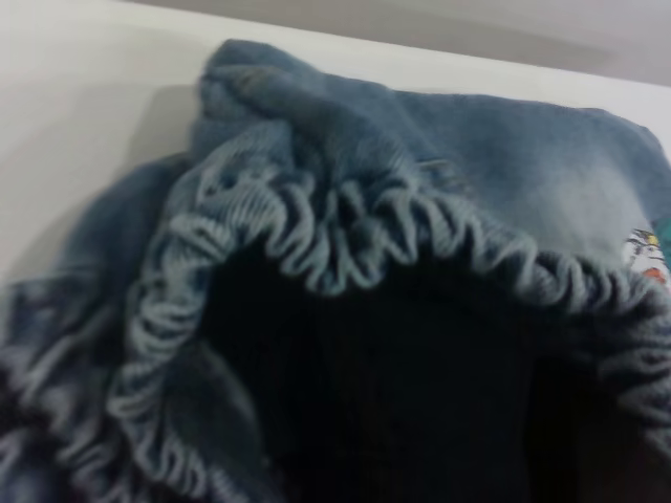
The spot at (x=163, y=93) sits 0.206 m from the camera.
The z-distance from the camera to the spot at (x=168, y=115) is 0.204 m.
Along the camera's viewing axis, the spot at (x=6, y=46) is 0.175 m out.
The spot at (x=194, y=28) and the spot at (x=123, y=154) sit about 0.063 m from each other.
